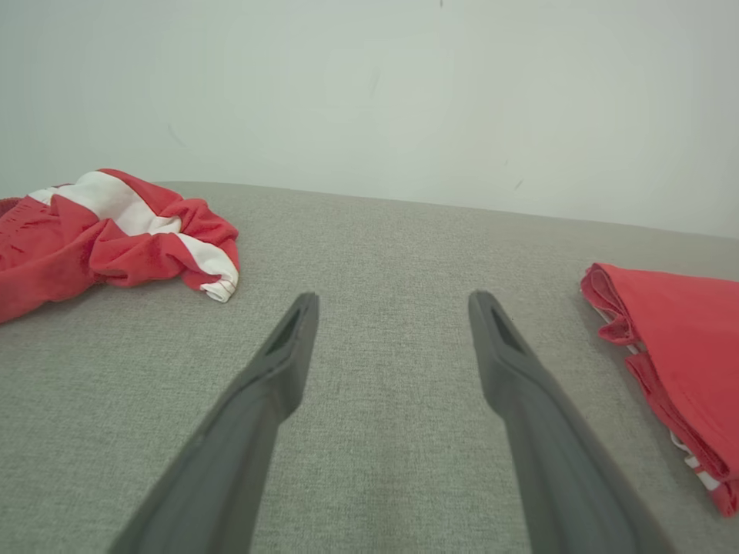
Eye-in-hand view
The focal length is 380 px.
* **relative depth the spot at pixel (68, 334) wrt the spot at pixel (108, 474) (centimeters):** 6.4
* **camera-to-spot at pixel (468, 169) distance (centimeters):** 64.9
* **direct distance the spot at pixel (553, 511)–the spot at pixel (440, 255) (centimeters):** 29.9
* **which nearer the spot at pixel (588, 101) or the spot at pixel (553, 511):** spot at pixel (553, 511)
* **the spot at pixel (440, 255) distance to camera (centimeters):** 34.8
* **estimated depth of the spot at pixel (32, 95) (centimeters):** 60.0
